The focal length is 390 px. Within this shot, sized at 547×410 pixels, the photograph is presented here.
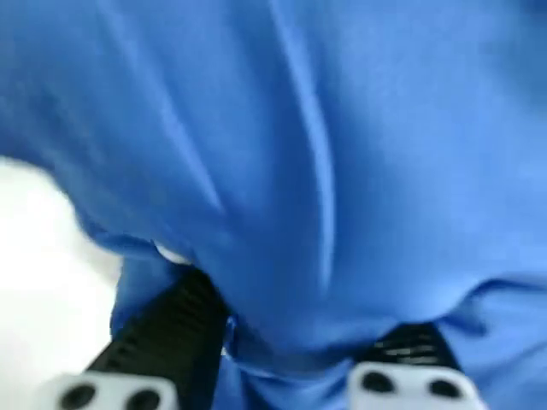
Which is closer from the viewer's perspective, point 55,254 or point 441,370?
point 441,370

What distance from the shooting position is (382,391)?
0.07 metres

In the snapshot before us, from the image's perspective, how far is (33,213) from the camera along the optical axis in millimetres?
124

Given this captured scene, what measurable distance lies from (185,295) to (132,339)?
18 millimetres

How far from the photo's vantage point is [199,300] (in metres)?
0.10

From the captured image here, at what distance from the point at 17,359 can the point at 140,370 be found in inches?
5.26

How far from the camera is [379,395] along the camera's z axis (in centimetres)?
7.1

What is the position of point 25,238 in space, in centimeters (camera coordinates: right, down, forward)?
(-8.3, 1.1, 13.0)

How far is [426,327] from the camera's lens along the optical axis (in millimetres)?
91

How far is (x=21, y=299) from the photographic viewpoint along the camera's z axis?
149 mm

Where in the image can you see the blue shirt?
(342, 128)

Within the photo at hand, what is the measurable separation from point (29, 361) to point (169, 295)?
0.12 metres

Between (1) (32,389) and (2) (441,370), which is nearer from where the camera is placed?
(2) (441,370)

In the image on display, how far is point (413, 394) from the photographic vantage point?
0.236 ft

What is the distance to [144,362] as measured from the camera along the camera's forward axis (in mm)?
82

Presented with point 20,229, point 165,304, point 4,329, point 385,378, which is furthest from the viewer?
point 4,329

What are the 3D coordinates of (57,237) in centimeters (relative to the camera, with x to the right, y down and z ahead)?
(-7.2, 1.1, 13.0)
